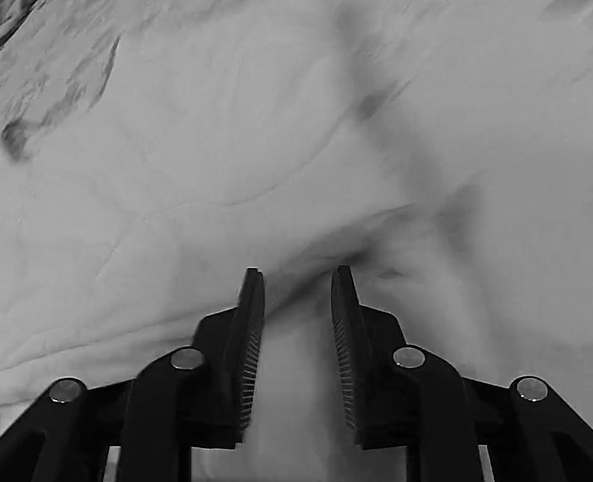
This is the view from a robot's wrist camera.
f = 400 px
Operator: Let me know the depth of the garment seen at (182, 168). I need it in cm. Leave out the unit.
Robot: 19.5
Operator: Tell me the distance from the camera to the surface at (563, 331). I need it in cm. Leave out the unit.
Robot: 11.6
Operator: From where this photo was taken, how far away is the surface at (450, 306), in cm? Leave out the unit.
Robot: 13.1
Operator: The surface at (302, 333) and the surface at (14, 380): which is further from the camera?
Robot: surface at (14, 380)
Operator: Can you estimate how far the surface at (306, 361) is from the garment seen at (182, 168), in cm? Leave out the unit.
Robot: 11.6
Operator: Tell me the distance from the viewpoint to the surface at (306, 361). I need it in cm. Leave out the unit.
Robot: 13.2
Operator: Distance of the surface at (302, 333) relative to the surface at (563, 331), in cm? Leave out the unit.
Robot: 9.2
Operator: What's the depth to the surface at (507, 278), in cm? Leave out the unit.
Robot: 13.4
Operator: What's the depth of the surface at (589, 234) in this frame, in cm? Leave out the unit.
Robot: 12.5
